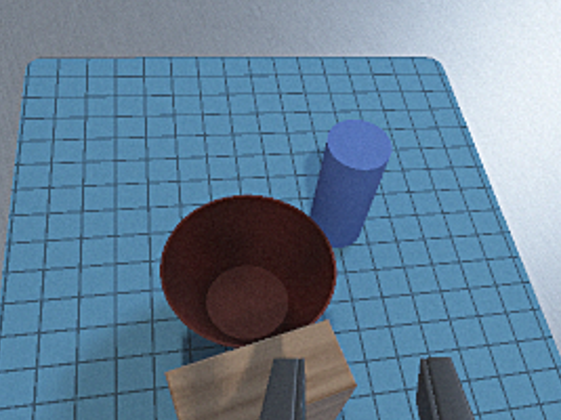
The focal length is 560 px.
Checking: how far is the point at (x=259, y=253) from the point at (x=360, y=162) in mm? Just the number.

94

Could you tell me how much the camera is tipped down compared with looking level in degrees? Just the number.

55

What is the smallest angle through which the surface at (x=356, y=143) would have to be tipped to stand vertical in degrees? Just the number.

90

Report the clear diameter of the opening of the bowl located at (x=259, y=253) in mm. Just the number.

96

